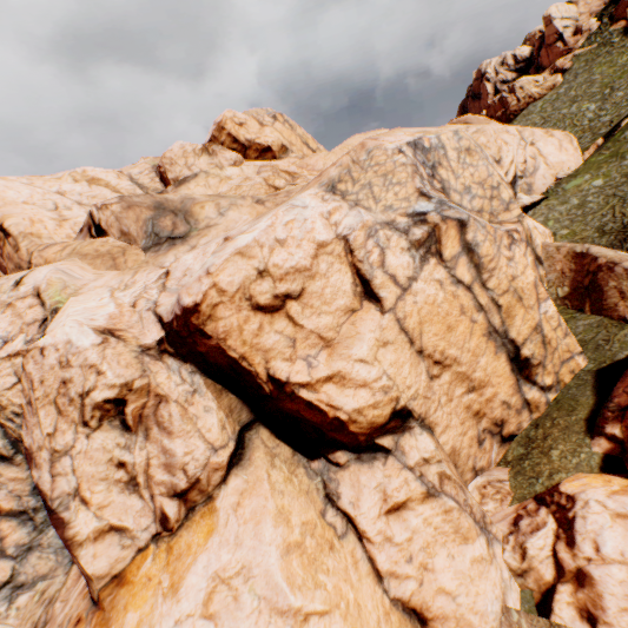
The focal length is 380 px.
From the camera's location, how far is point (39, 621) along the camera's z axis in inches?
618

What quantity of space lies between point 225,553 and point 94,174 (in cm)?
3402

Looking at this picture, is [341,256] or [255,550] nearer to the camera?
[255,550]

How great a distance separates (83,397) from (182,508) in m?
5.37

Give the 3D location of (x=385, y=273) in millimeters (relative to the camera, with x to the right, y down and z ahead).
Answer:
(2799, -1520, 14629)

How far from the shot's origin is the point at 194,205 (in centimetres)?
2334

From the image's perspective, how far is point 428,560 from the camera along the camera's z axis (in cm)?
1256

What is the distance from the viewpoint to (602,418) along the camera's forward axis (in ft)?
52.4

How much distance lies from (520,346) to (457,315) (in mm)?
4571

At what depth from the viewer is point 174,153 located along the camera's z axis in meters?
35.6

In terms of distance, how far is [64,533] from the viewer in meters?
13.1

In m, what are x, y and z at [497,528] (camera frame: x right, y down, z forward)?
(6.94, 8.09, 13.57)

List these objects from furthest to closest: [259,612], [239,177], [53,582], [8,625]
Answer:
[239,177] → [53,582] → [8,625] → [259,612]

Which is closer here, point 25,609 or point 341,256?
point 341,256

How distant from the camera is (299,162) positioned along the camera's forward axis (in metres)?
35.9

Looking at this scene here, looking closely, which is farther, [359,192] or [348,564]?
[359,192]

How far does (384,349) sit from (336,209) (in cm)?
619

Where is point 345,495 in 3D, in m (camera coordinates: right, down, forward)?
(1.24, 7.00, 14.09)

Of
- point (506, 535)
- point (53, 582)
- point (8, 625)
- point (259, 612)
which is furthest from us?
point (53, 582)

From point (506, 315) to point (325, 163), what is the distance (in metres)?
22.7

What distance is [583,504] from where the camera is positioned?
12.9 metres

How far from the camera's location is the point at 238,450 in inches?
564

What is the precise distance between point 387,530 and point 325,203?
13.0 m
